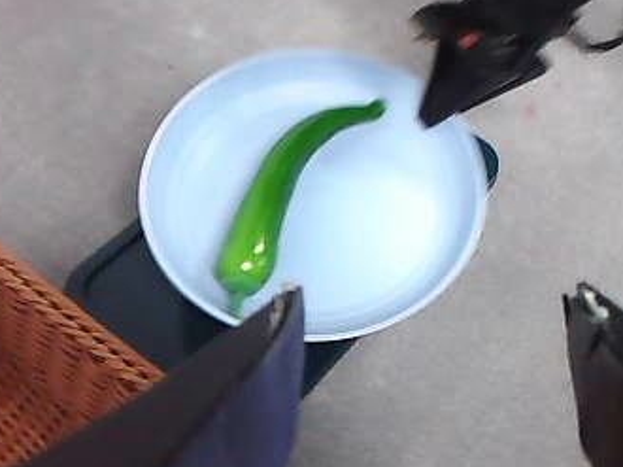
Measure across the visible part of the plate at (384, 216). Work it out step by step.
Actual span ≈ 21.1 cm
Edges: (146, 159), (482, 226)
Span in pixels = √((482 - 146)² + (226 - 159)²) = 343 px
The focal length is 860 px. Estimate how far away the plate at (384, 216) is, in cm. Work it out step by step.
Distance = focal length × actual span / span in pixels = 860 × 21.1 / 343 = 52.9 cm
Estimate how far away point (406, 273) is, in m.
0.529
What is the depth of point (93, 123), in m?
0.617
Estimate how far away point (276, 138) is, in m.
0.567
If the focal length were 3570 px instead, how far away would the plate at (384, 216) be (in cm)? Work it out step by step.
Distance = focal length × actual span / span in pixels = 3570 × 21.1 / 343 = 219.6 cm
